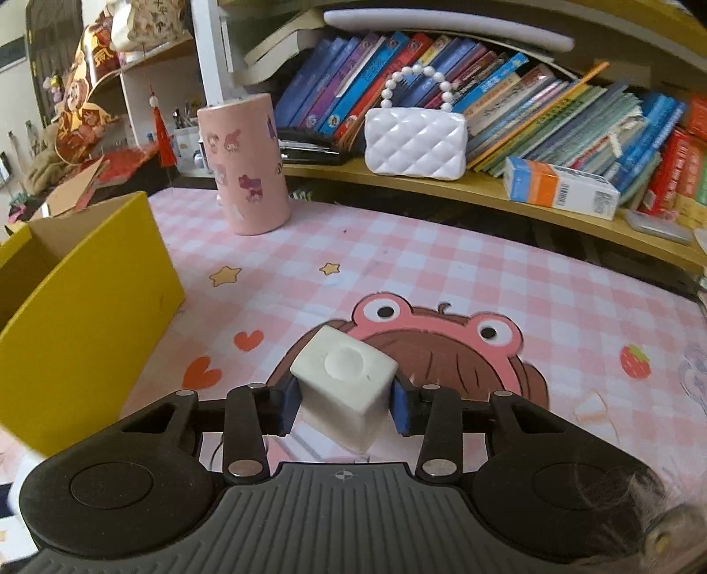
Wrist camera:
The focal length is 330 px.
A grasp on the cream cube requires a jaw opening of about 4.2 centimetres.
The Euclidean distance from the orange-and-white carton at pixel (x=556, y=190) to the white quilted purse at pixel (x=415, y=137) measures 17.4 centimetres.
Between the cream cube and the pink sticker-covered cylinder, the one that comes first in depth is the cream cube.
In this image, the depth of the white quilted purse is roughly 34.4 centimetres.
